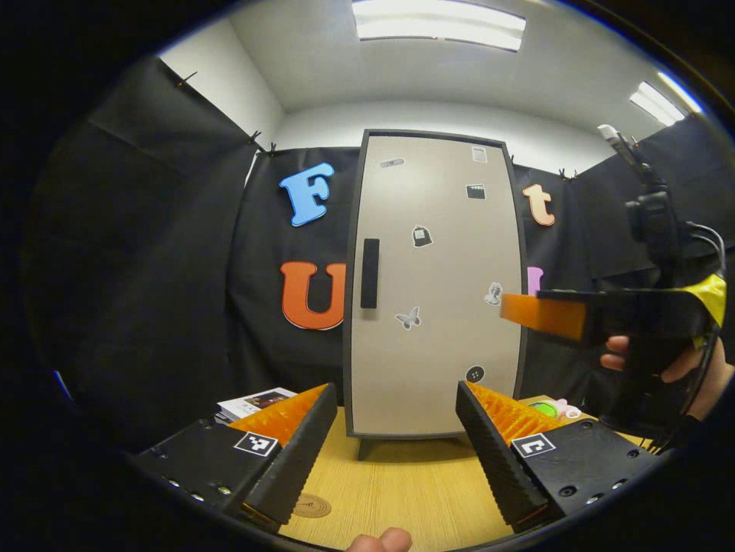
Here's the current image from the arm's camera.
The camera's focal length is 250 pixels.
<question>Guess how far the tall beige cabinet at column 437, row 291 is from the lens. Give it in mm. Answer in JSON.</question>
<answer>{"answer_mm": 469}</answer>
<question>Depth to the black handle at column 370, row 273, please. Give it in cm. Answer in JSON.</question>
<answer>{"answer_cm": 47.8}</answer>
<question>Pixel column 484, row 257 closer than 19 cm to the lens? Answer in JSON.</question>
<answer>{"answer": false}</answer>
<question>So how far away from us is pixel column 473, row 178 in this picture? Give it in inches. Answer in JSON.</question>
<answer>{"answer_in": 19.8}</answer>
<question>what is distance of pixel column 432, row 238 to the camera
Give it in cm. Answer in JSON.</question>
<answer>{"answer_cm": 48.6}</answer>
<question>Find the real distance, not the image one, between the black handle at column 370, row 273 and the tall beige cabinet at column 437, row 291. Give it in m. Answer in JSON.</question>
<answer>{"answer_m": 0.140}</answer>
